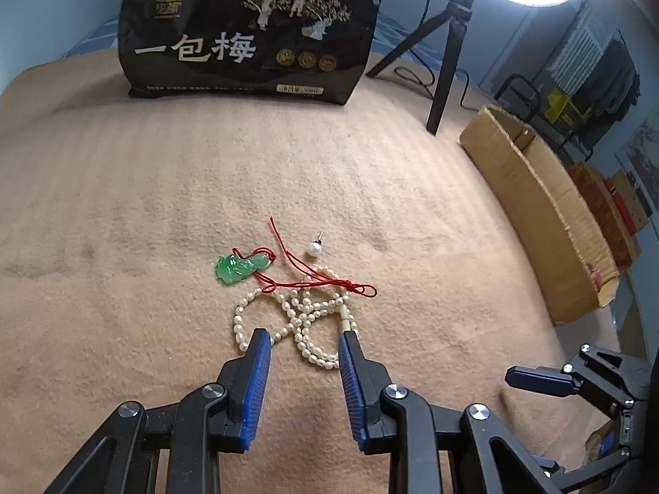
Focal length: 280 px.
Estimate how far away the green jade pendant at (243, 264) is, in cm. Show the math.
Actual span ~ 3.1 cm
Opposite edges: (216, 273), (268, 257)
Span in the image = sqrt((268 - 216)**2 + (273 - 257)**2) = 54 px
Depth = focal length * actual span / span in the image = 280 * 3.1 / 54 = 16.1 cm
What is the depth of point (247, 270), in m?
0.15
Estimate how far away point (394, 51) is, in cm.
28.4
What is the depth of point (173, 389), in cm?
11.8
